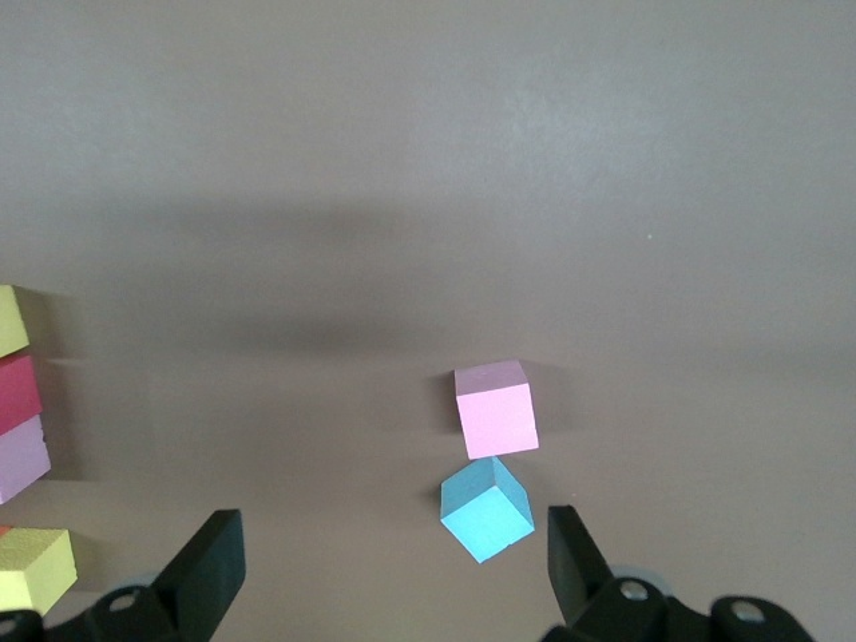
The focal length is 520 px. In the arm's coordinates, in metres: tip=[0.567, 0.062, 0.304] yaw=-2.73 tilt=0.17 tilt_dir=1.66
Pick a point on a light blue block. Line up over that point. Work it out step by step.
Light blue block: at (486, 511)
Where the gripper would land: (433, 296)
Error right in the picture ≈ 0.047 m
Error up in the picture ≈ -0.181 m
Picture right, in the arm's axes = (cos(yaw), sin(yaw)) = (cos(-2.73), sin(-2.73)) = (-0.916, -0.400)
Picture up, in the arm's axes = (-sin(yaw), cos(yaw)) = (0.400, -0.916)
Move = error right × picture right + error up × picture up = 0.047 × (-0.916, -0.400) + (-0.181) × (0.400, -0.916) = (-0.115, 0.147) m
Goal = tip + move = (0.567, 0.062) + (-0.115, 0.147) = (0.452, 0.209) m
Length of the move = √((-0.115)² + 0.147²) = 0.187 m
Already lined up (within 0.02 m)? 0.187 ≥ 0.02, so no
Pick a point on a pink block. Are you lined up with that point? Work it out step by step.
Pink block: at (495, 400)
Where the gripper would land: (433, 296)
Error right in the picture ≈ 0.051 m
Error up in the picture ≈ -0.073 m
Picture right, in the arm's axes = (cos(yaw), sin(yaw)) = (cos(-2.73), sin(-2.73)) = (-0.916, -0.400)
Picture up, in the arm's axes = (-sin(yaw), cos(yaw)) = (0.400, -0.916)
Move = error right × picture right + error up × picture up = 0.051 × (-0.916, -0.400) + (-0.073) × (0.400, -0.916) = (-0.076, 0.046) m
Goal = tip + move = (0.567, 0.062) + (-0.076, 0.046) = (0.491, 0.108) m
Length of the move = √((-0.076)² + 0.046²) = 0.089 m
Lined up (within 0.02 m)? 0.089 ≥ 0.02, so no
